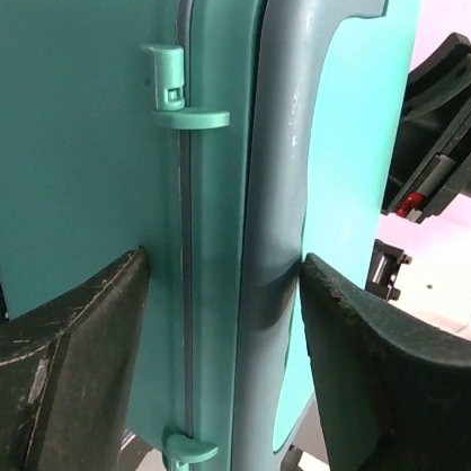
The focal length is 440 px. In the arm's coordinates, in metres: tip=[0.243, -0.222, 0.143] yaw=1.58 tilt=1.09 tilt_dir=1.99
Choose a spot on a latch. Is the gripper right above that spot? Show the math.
Latch: pixel (183, 451)
Where the gripper would land: (220, 259)
Gap right in the picture ≈ -0.029 m
Gap up in the picture ≈ -0.069 m
Picture right, in the arm's axes = (cos(yaw), sin(yaw)) = (cos(1.58), sin(1.58)) = (-0.009, 1.000)
Picture up, in the arm's axes = (-sin(yaw), cos(yaw)) = (-1.000, -0.009)
Move = gap right × picture right + gap up × picture up = -0.029 × (-0.009, 1.000) + (-0.069) × (-1.000, -0.009) = (0.069, -0.028) m
Target = tip + move = (0.243, -0.222) + (0.069, -0.028) = (0.312, -0.250) m
Length of the move = √(0.069² + (-0.028)²) = 0.074 m
Lined up (within 0.02 m)? 0.074 ≥ 0.02, so no
